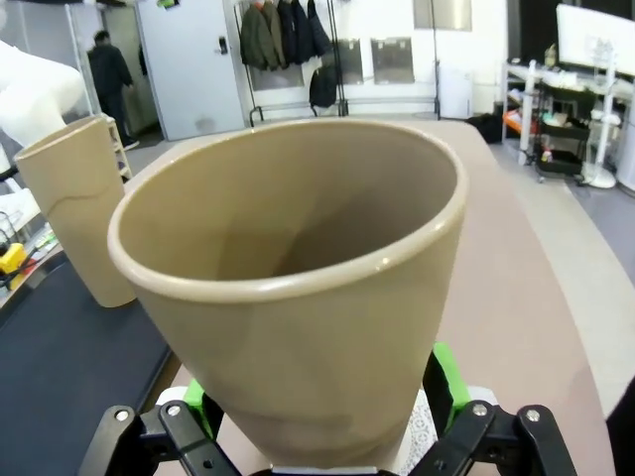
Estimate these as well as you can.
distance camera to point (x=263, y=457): 17.4 cm.
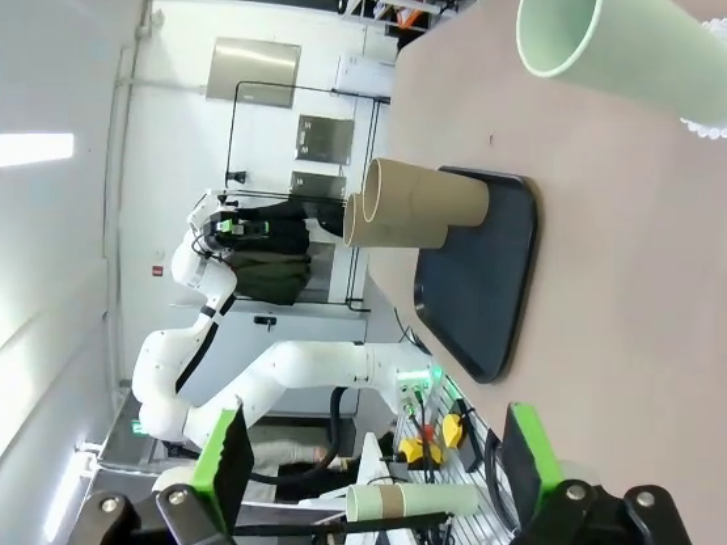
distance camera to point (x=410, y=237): 74.1 cm.
